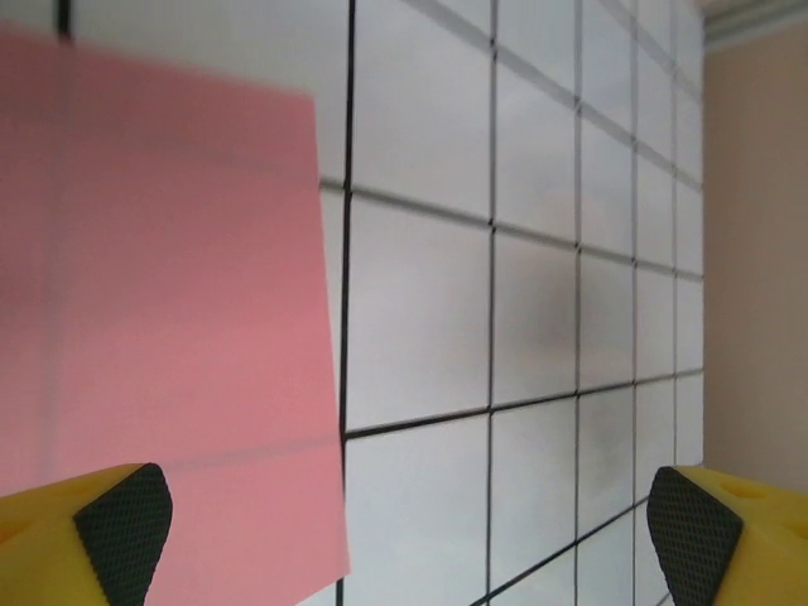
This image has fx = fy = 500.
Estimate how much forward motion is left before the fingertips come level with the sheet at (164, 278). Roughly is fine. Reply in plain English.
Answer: Depth-wise, along the approach, the sheet at (164, 278) lies in front of the fingers by 7 cm.
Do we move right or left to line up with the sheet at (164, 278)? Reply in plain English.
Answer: Relative to the gripper, the sheet at (164, 278) is on the left.
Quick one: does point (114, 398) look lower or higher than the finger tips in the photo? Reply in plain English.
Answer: In the photo, point (114, 398) appears higher than the finger tips.
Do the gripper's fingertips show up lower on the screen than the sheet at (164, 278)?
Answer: Yes.
